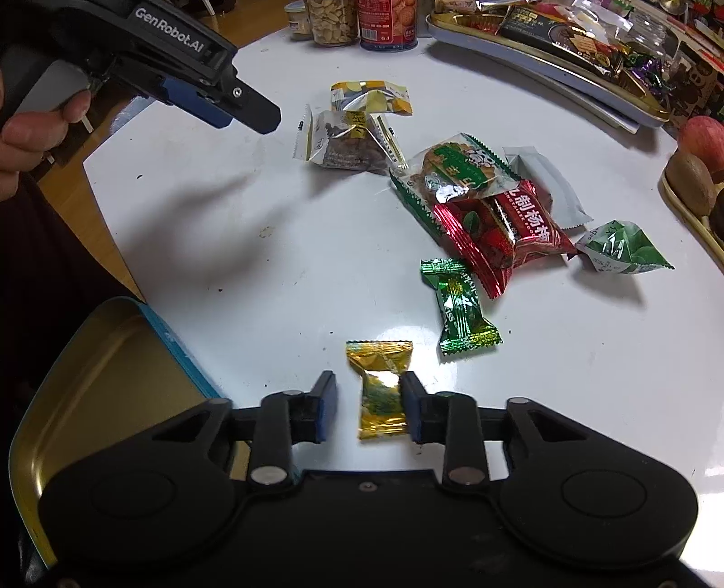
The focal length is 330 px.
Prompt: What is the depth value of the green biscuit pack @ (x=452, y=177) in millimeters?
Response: 205 mm

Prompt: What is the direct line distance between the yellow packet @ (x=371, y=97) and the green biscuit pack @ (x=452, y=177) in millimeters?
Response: 128 mm

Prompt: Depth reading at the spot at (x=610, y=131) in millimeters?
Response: 261 mm

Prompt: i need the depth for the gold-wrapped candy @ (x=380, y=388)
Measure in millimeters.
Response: 166 mm

